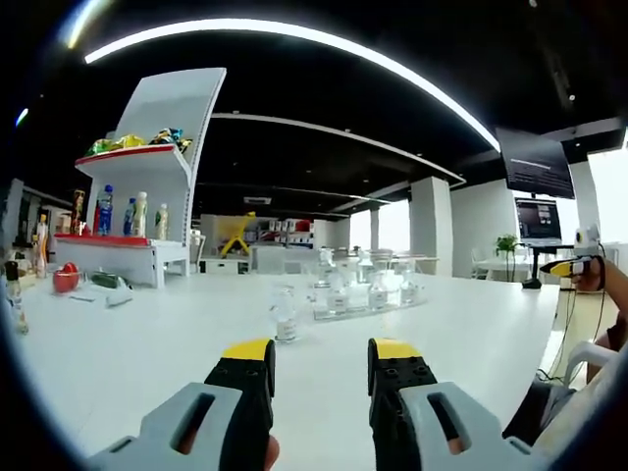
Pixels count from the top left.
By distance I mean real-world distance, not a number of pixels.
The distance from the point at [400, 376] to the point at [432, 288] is 0.78 meters.
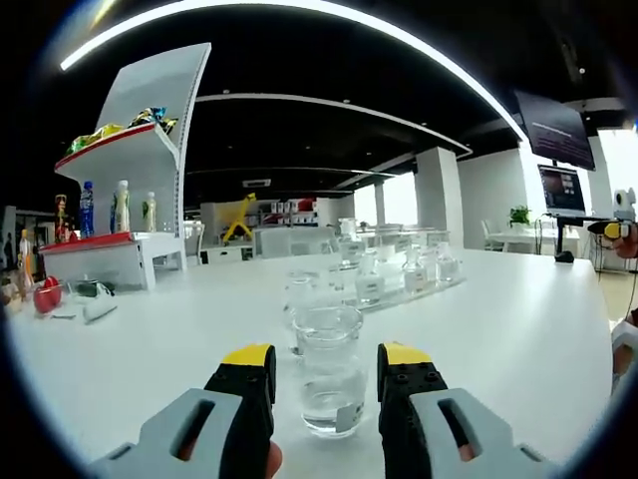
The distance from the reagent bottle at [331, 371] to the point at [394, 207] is 5.86 meters.
